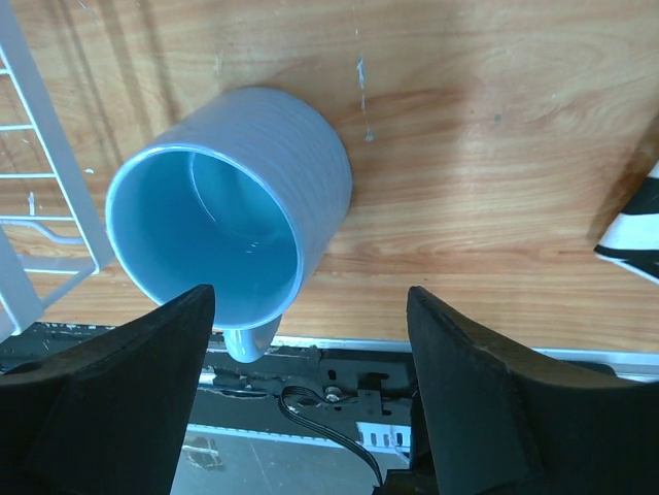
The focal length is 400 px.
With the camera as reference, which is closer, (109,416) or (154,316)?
(109,416)

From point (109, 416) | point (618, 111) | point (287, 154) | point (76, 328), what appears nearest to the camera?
point (109, 416)

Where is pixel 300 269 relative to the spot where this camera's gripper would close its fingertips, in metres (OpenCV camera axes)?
(-0.004, -0.009, 0.014)

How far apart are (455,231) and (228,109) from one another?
5.58 inches

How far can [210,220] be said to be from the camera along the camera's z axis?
25.4 cm

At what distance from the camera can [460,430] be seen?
3.61 inches

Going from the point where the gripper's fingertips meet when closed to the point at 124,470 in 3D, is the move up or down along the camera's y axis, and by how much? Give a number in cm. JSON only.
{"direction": "down", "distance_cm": 2.8}

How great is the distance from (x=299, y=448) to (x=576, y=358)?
0.815ft

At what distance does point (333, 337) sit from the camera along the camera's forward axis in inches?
11.68

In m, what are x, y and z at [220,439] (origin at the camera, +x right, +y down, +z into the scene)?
(-0.104, 0.192, 0.391)

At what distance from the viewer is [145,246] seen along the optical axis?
192mm

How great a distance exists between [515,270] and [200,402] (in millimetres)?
292

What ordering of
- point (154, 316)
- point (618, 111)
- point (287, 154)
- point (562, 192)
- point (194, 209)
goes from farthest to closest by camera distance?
point (194, 209), point (562, 192), point (618, 111), point (287, 154), point (154, 316)

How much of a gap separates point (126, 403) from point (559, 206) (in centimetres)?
22.0

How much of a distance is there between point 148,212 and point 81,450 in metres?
0.143

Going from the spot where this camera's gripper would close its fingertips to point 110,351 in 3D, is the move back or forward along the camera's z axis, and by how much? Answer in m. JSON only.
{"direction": "back", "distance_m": 0.064}

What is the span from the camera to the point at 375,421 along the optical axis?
1.069 ft

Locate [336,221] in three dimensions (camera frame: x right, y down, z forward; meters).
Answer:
(0.005, -0.012, 0.206)

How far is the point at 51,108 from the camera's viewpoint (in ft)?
0.643

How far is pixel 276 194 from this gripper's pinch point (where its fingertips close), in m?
0.040

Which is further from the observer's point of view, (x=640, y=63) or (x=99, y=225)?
(x=99, y=225)

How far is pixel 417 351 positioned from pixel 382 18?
152 millimetres

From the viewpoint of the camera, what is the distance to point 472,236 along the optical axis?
0.767ft

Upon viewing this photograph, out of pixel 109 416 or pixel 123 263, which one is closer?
pixel 109 416

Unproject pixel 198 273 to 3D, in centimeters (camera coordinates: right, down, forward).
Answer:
(-6.7, 1.5, 20.9)

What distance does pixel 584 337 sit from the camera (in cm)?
25.2

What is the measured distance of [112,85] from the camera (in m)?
0.232
